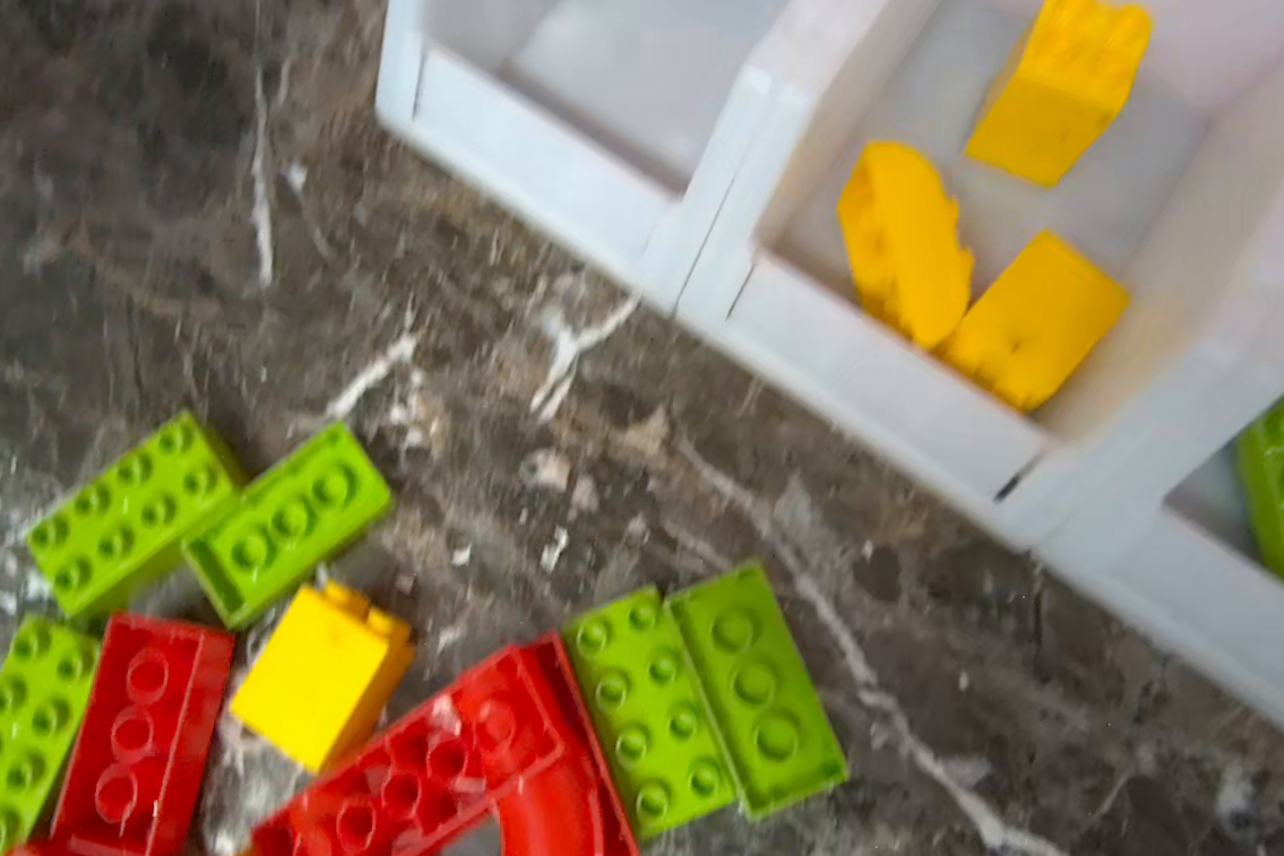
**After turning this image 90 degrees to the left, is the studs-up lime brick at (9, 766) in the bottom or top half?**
bottom

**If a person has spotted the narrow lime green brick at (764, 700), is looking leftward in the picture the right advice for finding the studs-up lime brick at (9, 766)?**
yes

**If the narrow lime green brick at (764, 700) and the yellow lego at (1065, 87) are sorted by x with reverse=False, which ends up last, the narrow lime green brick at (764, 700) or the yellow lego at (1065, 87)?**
the yellow lego

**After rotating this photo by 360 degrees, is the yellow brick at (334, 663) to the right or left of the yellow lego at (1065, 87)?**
left

